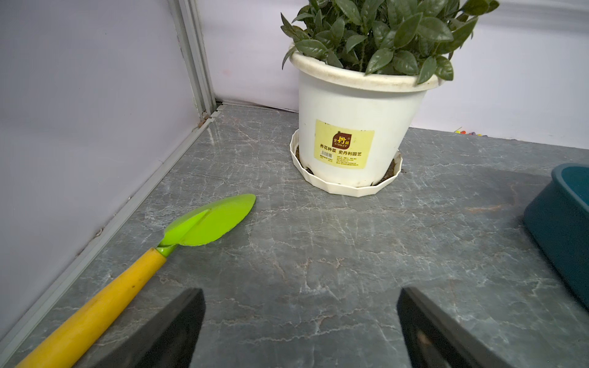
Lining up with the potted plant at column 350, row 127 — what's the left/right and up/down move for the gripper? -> Jog 5.4 cm right and 3.9 cm up.
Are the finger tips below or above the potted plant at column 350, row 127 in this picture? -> In the picture, the finger tips are below the potted plant at column 350, row 127.
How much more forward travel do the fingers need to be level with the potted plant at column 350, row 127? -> 14.8 cm more.
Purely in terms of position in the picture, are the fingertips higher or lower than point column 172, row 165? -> The fingertips are lower in the picture.
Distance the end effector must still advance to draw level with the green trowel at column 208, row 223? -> About 10.8 cm along the axis.
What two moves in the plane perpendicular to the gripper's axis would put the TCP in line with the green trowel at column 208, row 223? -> Shift 9.0 cm left and 4.3 cm down.
